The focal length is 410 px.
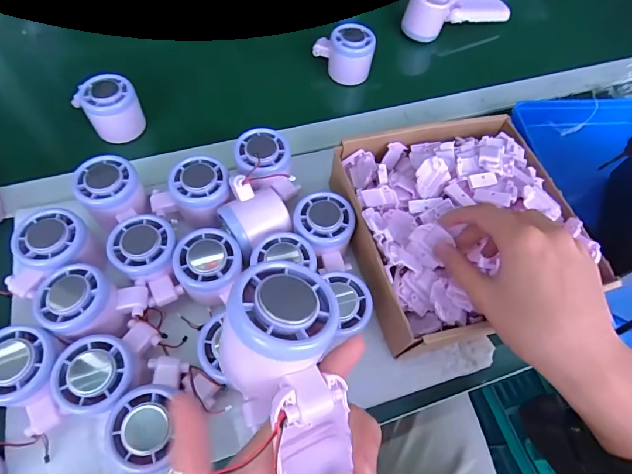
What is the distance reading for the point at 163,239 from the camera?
352 millimetres

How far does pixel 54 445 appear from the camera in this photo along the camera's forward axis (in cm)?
31.5

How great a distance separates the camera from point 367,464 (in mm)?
194

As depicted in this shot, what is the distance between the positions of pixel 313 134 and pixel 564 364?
1.199 feet

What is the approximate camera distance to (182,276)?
1.113ft

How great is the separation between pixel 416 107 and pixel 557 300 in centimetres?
34.2

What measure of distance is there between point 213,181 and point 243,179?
3.6cm

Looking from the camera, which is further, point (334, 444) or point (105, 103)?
point (105, 103)

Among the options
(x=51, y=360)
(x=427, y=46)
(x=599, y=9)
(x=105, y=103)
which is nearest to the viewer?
(x=51, y=360)

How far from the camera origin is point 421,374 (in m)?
0.363

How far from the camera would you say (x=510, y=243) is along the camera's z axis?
0.907 feet

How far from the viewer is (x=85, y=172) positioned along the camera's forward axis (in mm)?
376

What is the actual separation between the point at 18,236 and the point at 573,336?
417 mm

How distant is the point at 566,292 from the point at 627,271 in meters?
0.147

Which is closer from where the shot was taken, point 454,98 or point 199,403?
point 199,403

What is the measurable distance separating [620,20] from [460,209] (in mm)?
1456

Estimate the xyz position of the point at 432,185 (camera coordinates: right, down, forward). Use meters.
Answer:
(0.106, -0.047, 0.377)

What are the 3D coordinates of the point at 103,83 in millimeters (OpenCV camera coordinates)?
(-229, -165, 444)

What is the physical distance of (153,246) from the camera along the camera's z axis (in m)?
0.348

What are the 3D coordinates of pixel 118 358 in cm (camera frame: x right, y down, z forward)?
(-14.6, 9.0, 30.6)

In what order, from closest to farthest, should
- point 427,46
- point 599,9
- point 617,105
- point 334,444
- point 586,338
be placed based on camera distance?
point 334,444 < point 586,338 < point 617,105 < point 427,46 < point 599,9

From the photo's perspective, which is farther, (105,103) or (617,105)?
(617,105)

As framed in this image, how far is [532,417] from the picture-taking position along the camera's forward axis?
29.1 centimetres
